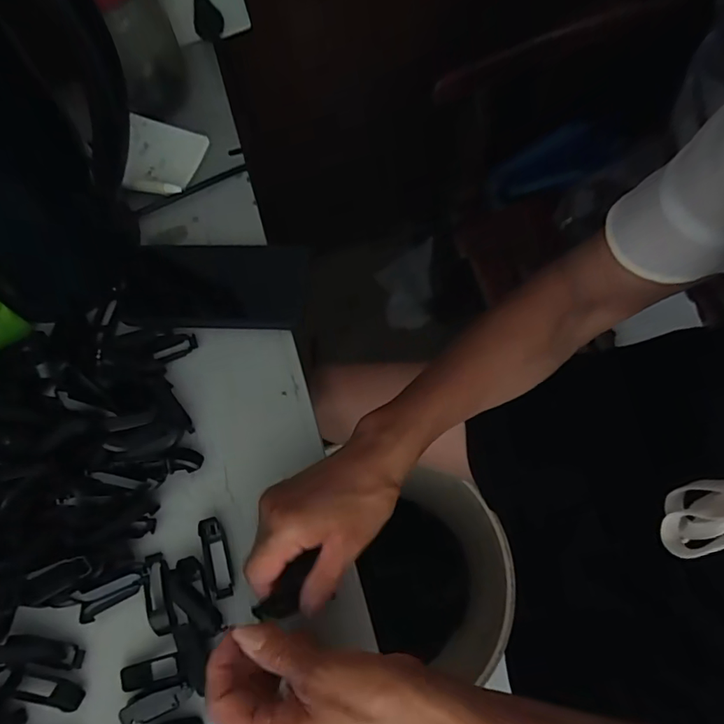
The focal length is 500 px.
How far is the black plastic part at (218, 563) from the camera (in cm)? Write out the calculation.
Opposite edges: (210, 517), (224, 599)
True size ≈ 6.0 cm
Size in the image = √((224 - 210)² + (599 - 517)²) = 83 px
Depth = focal length × true size / size in the image = 500 × 6.0 / 83 = 36.1 cm
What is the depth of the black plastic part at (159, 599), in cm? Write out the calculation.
Opposite edges: (151, 555), (164, 635)
True size ≈ 5.8 cm
Size in the image = √((164 - 151)² + (635 - 555)²) = 81 px
Depth = focal length × true size / size in the image = 500 × 5.8 / 81 = 35.8 cm
